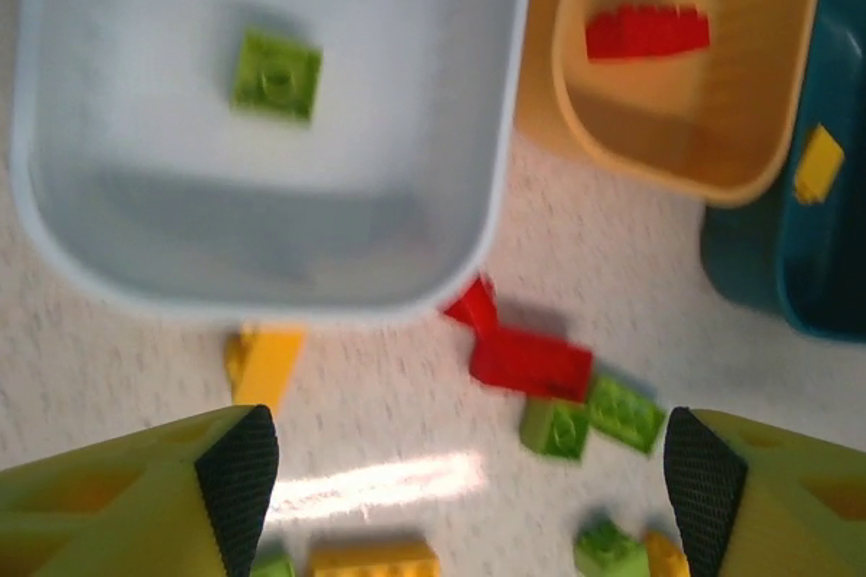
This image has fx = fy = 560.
### Going to the green brick at pixel 622,414 after the green lego at pixel 278,70, would the gripper head left or right?
right

### Would moving the gripper rightward in the image take it from the green lego at pixel 278,70 toward the green brick at pixel 622,414?
yes

### Someone says the green brick at pixel 622,414 is nearer to the camera than the green lego at pixel 278,70. Are they right?
no

### Does the green lego at pixel 278,70 fail to be farther from the lens than the green brick at pixel 622,414?
yes

